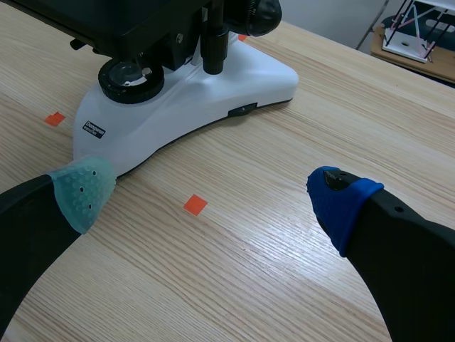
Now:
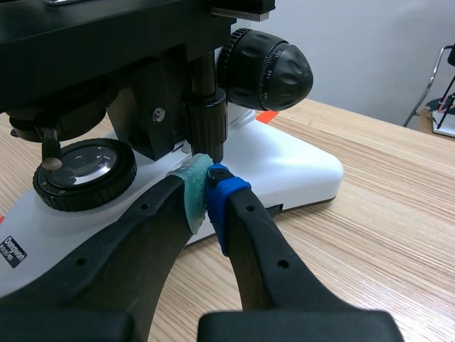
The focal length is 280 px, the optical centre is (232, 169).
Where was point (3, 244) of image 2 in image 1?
[85, 125]
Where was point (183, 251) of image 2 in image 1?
[192, 134]
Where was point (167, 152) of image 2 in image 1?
[181, 64]
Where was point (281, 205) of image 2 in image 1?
[256, 103]
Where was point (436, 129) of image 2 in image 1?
[385, 46]
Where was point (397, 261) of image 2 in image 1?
[326, 138]
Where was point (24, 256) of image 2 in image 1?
[104, 131]
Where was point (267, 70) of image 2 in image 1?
[253, 9]
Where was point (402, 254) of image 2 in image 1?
[330, 134]
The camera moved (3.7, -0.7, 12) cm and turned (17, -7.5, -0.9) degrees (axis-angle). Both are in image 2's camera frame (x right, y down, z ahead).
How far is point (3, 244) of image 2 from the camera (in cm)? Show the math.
In image 1: (85, 125)
Lens distortion: small
With the camera's turn undone = (85, 125) rotated by (-17, 7.5, 0.9) degrees = (130, 207)
Disparity in x = 130 - 3 = 127 px
Pixels from centre = 130 - 232 = -102 px
Depth = (focal length * move right - pixels from centre * move ahead) / disparity = (280 * 3.7 - (-102) * 12) / 127 = (1036 - (-1224)) / 127 = 2260 / 127 = 17.8 cm
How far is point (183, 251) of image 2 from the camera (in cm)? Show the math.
In image 1: (192, 134)
Lens distortion: small
With the camera's turn undone = (192, 134) rotated by (-17, 7.5, 0.9) degrees = (229, 217)
Disparity in x = 229 - 183 = 46 px
Pixels from centre = 229 - 232 = -3 px
Depth = (focal length * move right - pixels from centre * move ahead) / disparity = (280 * 3.7 - (-3) * 12) / 46 = (1036 - (-36)) / 46 = 1072 / 46 = 23.3 cm
